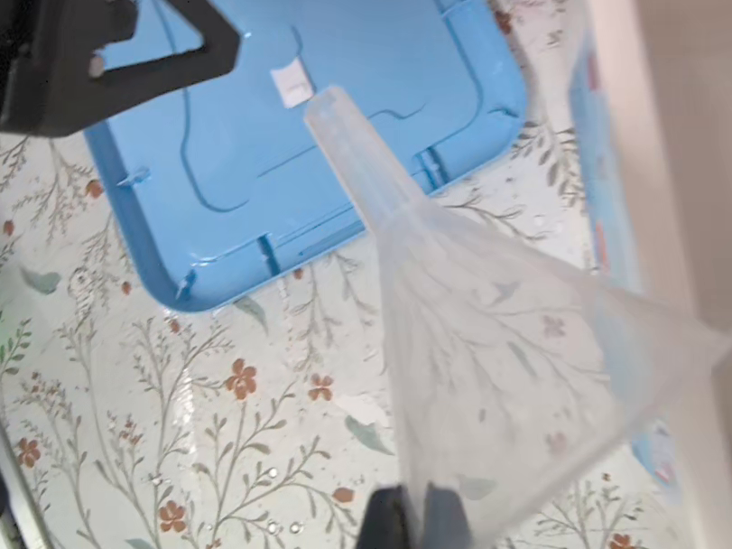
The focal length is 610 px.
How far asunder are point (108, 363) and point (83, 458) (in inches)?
1.97

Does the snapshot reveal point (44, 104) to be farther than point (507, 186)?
No

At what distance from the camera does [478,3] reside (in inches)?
13.29

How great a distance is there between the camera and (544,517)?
1.106 feet

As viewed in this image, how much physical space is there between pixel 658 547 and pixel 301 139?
0.285 m

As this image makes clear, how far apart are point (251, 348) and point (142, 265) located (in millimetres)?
77

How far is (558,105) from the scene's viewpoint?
0.343m

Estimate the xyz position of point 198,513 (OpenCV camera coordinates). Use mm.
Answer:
(-90, 120, 366)

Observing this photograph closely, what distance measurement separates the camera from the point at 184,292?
1.201ft

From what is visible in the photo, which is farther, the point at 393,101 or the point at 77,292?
the point at 77,292

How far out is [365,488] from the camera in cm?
35.2

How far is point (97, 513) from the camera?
1.231 feet

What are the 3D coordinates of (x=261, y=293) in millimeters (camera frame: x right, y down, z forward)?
(-59, 7, 365)

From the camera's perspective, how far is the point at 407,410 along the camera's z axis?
4.50 inches

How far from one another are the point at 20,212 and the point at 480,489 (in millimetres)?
380

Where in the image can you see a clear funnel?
(495, 329)

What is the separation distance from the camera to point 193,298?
14.43 inches

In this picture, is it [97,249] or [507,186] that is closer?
[507,186]
